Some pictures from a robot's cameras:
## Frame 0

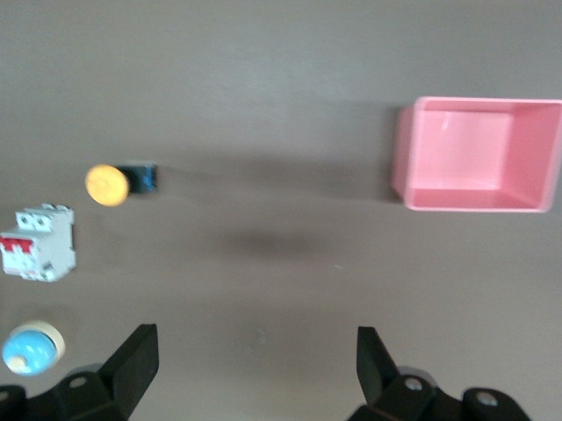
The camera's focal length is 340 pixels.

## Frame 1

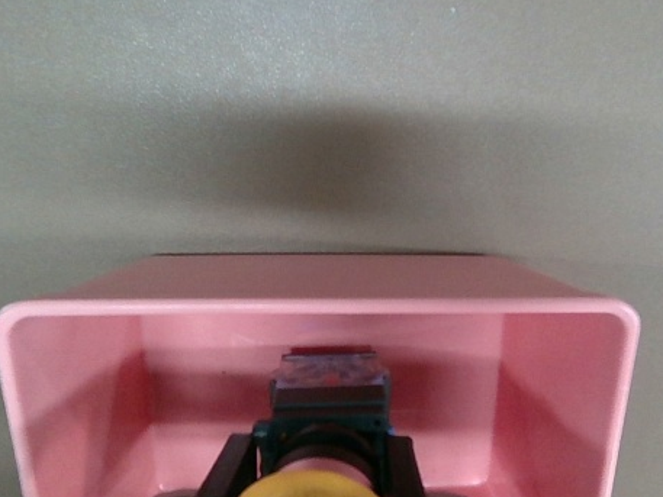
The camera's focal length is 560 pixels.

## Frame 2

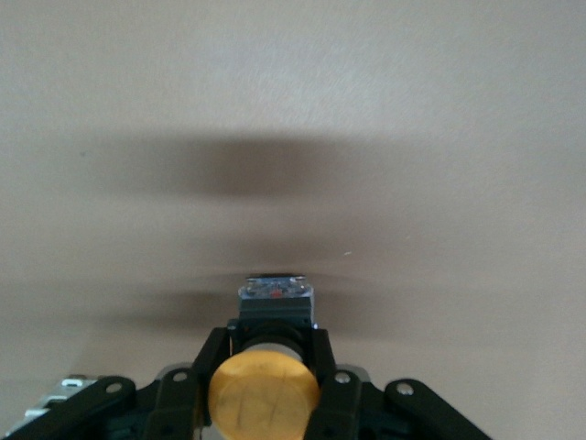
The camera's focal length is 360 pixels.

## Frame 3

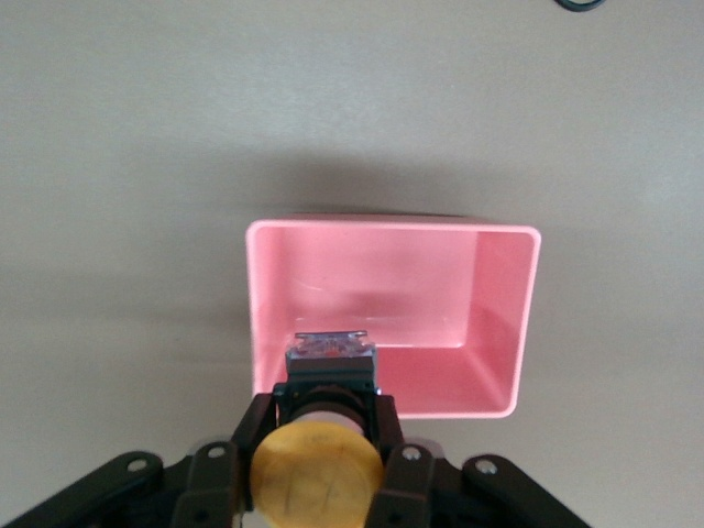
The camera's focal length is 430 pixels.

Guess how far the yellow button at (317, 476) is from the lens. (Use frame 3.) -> about 11.5 cm
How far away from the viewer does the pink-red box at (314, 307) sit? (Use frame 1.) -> about 12.8 cm
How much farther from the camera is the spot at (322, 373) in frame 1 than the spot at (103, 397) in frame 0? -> 6.8 cm
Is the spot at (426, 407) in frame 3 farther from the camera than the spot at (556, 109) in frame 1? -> yes
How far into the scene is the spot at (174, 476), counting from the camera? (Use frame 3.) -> about 11.3 cm
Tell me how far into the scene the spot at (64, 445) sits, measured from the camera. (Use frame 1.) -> about 14.3 cm
